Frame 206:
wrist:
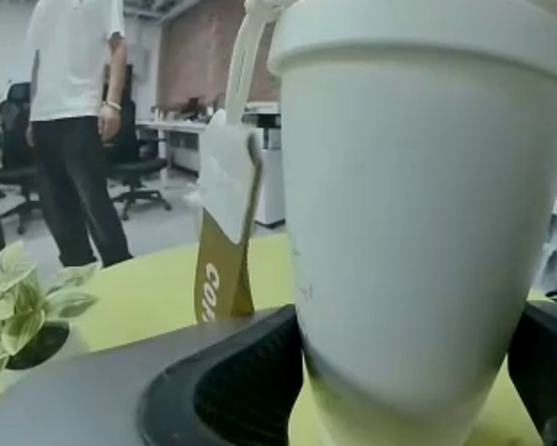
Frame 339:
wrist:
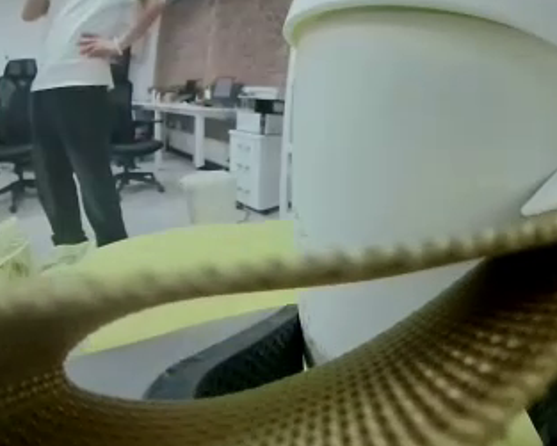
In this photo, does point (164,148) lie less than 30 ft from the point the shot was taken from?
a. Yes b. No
a. Yes
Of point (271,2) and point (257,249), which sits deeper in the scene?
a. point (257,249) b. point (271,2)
b. point (271,2)
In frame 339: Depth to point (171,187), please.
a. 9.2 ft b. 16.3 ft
a. 9.2 ft
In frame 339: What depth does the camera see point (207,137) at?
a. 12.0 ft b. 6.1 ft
a. 12.0 ft
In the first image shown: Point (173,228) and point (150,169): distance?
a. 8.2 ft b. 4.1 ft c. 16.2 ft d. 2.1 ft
d. 2.1 ft
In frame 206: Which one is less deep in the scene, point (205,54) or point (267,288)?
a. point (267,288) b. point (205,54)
a. point (267,288)
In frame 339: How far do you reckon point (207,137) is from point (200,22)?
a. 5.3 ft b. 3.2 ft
a. 5.3 ft
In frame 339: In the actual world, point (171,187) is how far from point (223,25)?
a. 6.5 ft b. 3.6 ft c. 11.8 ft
a. 6.5 ft
